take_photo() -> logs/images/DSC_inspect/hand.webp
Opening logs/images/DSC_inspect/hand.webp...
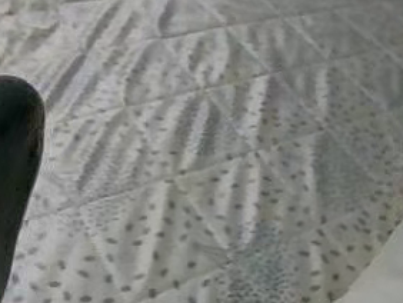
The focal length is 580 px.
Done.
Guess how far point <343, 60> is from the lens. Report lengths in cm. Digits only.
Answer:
74
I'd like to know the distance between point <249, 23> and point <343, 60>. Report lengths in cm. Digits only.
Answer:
13
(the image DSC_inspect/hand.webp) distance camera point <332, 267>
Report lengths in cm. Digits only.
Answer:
52
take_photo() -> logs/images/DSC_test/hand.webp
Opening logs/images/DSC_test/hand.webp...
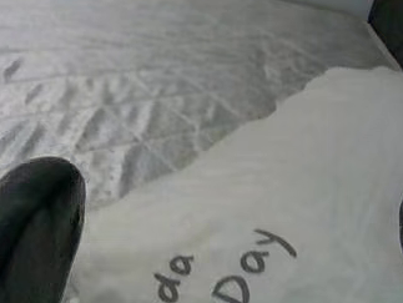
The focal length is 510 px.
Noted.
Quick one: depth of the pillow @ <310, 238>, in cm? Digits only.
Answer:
33
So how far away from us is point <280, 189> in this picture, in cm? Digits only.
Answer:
37
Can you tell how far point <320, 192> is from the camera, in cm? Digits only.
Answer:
37
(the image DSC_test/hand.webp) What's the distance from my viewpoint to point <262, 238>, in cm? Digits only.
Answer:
33
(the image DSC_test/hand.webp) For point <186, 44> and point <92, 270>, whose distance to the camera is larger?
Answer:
point <186, 44>
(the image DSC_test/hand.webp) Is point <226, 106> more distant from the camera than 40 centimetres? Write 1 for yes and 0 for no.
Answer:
1
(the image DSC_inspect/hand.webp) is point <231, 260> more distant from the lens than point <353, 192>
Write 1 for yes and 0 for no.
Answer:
0
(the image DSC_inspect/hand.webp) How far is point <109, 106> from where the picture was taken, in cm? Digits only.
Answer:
60
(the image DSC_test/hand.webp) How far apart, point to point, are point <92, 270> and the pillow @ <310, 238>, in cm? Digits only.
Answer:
15
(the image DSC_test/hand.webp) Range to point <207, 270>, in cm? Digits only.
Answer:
32
